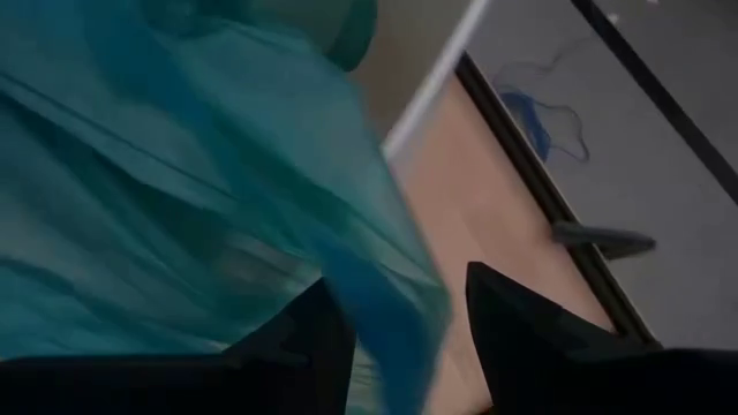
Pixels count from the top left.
The surface at (430, 228) sits 444 mm from the camera.
The image puts the surface at (469, 254) at a depth of 435 mm.
The distance from the camera to the surface at (432, 114) is 494 mm.
The distance of the surface at (432, 114) from the surface at (456, 277) is about 218 mm.
In the comparison between the surface at (497, 390) and the surface at (563, 297), the closer to the camera is the surface at (497, 390).
The actual distance between the surface at (469, 254) and the surface at (563, 297) is close to 115 mm.
The surface at (430, 234) is at a depth of 442 mm.
